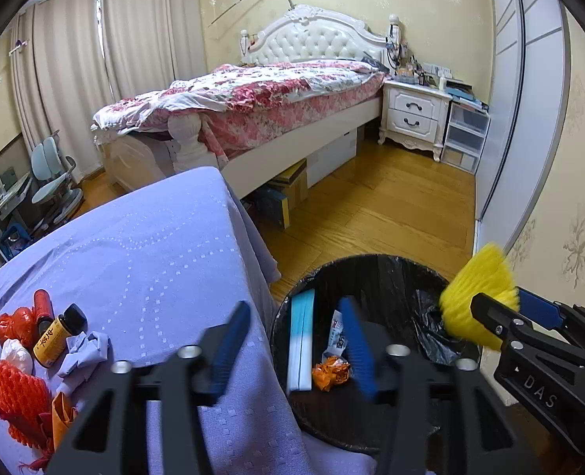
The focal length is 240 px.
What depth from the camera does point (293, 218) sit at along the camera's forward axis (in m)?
1.161

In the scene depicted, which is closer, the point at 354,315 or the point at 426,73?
the point at 354,315

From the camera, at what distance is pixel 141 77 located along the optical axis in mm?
1925

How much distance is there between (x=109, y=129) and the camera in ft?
3.110

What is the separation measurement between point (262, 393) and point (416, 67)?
228.9 centimetres

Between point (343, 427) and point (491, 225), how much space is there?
43.08 inches

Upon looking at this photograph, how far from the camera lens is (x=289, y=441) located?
0.088m

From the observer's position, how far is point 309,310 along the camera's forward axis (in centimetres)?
30.4

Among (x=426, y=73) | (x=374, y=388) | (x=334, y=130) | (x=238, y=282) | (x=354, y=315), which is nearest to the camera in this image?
(x=374, y=388)

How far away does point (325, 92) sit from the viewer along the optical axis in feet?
3.213

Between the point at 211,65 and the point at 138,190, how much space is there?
11.093 feet

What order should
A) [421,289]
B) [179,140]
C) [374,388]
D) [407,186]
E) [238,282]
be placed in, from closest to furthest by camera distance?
[374,388]
[238,282]
[421,289]
[179,140]
[407,186]

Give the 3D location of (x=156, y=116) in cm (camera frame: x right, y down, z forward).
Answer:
(-37.4, -33.9, 52.9)

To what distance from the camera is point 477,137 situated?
1.301 metres

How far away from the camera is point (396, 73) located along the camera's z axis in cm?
158.9

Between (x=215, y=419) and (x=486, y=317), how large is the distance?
167 mm

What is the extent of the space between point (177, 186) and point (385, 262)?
31.0cm

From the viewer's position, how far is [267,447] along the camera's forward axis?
8.6 centimetres

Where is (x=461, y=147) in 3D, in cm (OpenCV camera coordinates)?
(129.5, -71.1, 142.7)

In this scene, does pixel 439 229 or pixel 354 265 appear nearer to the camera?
pixel 354 265

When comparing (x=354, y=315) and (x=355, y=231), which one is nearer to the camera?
(x=354, y=315)

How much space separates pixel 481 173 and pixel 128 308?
6.139 feet

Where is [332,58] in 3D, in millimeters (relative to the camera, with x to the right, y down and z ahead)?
(377, -1733, 1831)
